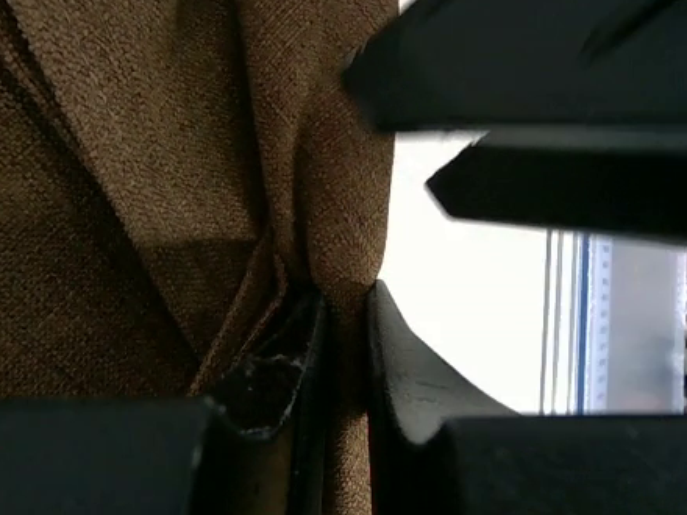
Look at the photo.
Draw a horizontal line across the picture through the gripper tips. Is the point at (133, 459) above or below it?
Below.
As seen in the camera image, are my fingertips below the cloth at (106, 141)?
Yes.
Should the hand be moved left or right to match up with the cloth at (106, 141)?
Left.
